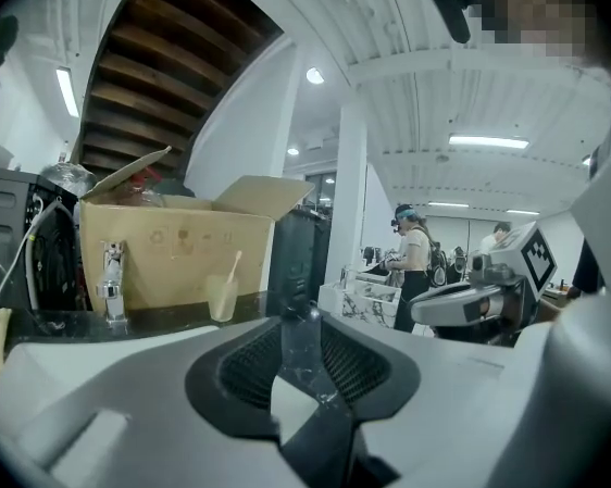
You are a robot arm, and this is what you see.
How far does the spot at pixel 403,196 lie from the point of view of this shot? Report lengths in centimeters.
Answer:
Around 427.8 cm.
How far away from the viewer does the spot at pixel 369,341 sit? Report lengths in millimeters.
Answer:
Its depth is about 62 mm.
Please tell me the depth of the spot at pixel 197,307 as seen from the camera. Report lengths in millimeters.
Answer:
Around 375 mm.
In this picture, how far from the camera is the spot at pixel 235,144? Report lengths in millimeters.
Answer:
1060 mm.
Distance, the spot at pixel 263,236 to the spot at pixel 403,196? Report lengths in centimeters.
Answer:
Roughly 498.2 cm in a straight line.
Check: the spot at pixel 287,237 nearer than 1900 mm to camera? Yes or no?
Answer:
yes
